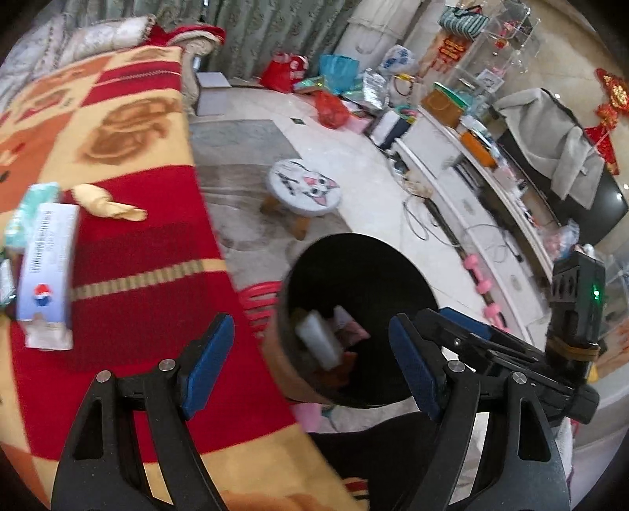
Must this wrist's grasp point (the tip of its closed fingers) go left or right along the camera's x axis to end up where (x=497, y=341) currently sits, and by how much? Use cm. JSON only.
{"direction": "right", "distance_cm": 17.0}

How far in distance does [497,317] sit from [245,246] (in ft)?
4.522

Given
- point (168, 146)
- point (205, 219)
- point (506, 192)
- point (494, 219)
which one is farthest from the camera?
point (494, 219)

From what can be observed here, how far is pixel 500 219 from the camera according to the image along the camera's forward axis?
1.108 m

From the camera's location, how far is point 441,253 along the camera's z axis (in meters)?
1.197

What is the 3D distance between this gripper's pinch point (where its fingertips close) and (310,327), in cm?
22.3

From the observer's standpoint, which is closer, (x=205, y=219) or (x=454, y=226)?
(x=205, y=219)

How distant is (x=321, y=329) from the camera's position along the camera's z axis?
34.7 centimetres

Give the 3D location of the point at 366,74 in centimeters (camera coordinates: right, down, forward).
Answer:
(41.3, -137.6, 141.9)

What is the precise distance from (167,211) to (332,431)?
0.677m

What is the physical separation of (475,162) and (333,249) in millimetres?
1278

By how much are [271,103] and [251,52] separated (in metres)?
0.599

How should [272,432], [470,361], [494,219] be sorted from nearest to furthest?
1. [470,361]
2. [272,432]
3. [494,219]

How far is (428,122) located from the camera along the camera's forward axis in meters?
1.241

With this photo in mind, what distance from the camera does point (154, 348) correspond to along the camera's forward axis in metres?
0.136

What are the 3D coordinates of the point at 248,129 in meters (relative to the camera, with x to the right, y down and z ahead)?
(-0.341, -0.695, 1.156)

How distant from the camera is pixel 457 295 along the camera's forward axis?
105.8 cm

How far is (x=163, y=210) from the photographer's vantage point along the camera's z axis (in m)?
0.196

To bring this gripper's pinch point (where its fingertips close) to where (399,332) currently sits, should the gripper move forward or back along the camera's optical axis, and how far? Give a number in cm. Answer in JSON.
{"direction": "back", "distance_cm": 3.3}

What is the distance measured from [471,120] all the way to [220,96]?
1.492 m

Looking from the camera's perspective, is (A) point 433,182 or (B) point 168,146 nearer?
(B) point 168,146

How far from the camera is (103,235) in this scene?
0.158 metres

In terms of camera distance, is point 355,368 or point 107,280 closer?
point 107,280

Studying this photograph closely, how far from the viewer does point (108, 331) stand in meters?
0.125

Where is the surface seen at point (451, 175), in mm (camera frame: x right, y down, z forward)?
(851, -494, 1240)

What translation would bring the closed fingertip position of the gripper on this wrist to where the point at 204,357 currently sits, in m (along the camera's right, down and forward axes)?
(-0.039, 0.002, -0.053)

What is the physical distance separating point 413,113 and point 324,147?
77.2cm
